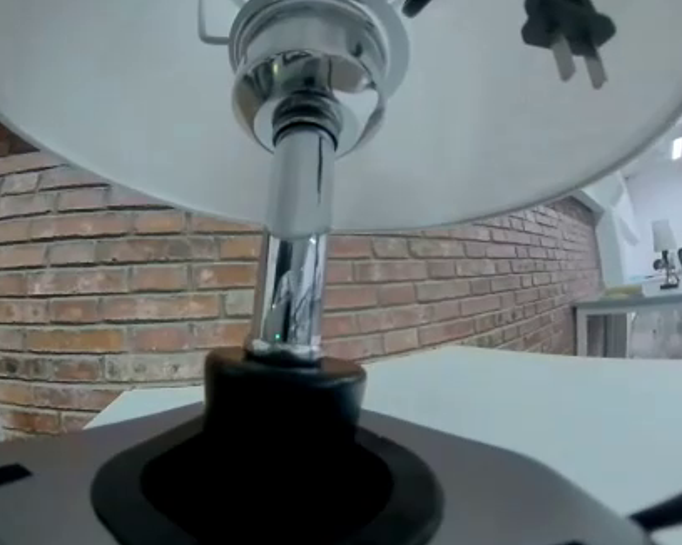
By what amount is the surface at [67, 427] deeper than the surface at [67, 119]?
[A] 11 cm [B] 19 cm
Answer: [B] 19 cm
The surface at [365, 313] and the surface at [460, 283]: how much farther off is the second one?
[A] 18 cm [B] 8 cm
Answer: [A] 18 cm
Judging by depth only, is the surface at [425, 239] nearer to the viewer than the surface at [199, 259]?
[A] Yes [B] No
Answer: [B] No
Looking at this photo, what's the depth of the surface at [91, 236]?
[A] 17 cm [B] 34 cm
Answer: [B] 34 cm
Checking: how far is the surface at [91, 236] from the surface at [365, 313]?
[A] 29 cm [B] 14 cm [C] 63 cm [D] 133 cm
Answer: [C] 63 cm
